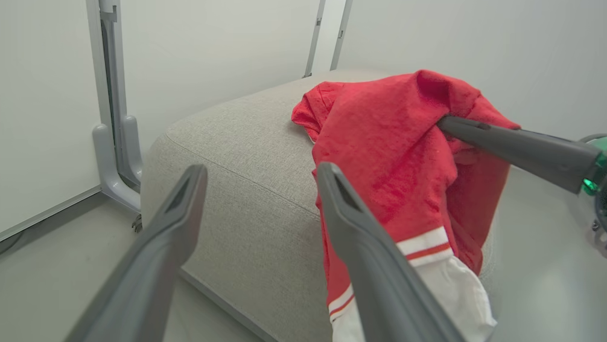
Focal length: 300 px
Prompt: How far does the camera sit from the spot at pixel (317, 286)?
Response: 36.6 cm

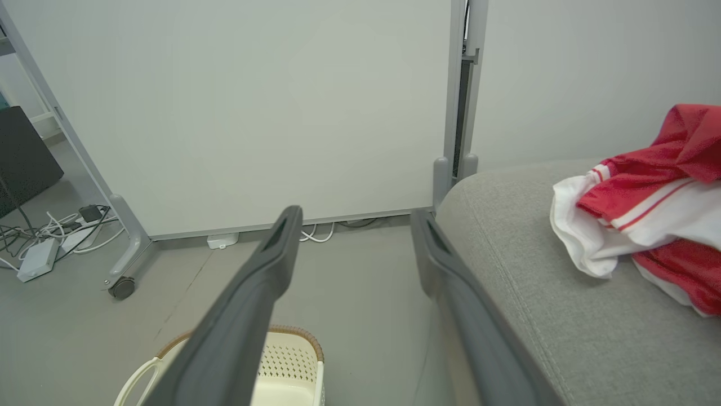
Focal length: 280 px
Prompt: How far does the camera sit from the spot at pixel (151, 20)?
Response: 55.6 cm

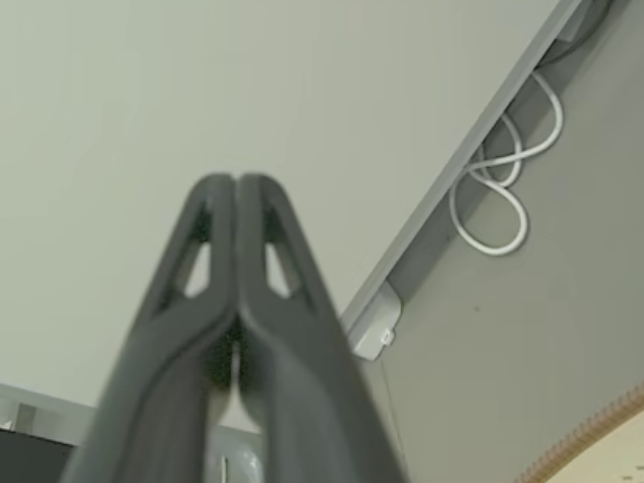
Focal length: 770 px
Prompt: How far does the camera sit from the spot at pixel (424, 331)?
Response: 94.8 cm

